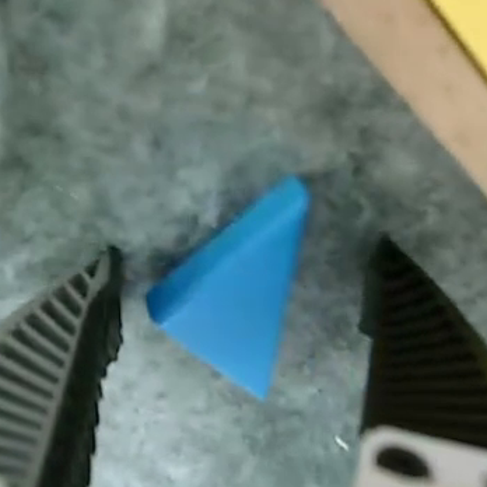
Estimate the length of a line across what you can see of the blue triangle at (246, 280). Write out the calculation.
Physical span ≈ 2.1 cm
Opposite edges: (178, 266), (290, 289)
Apparent span = √((290 − 178)² + (289 − 266)²) = 114 px
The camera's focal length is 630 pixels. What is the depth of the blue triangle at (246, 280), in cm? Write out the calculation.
Distance from the camera = focal length × physical span ÷ apparent span = 630 × 2.1 ÷ 114 = 11.6 cm
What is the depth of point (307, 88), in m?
0.103
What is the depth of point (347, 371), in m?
0.141
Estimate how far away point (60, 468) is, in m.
0.084
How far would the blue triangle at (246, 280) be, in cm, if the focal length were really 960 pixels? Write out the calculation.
Distance from the camera = focal length × physical span ÷ apparent span = 960 × 2.1 ÷ 114 = 17.7 cm
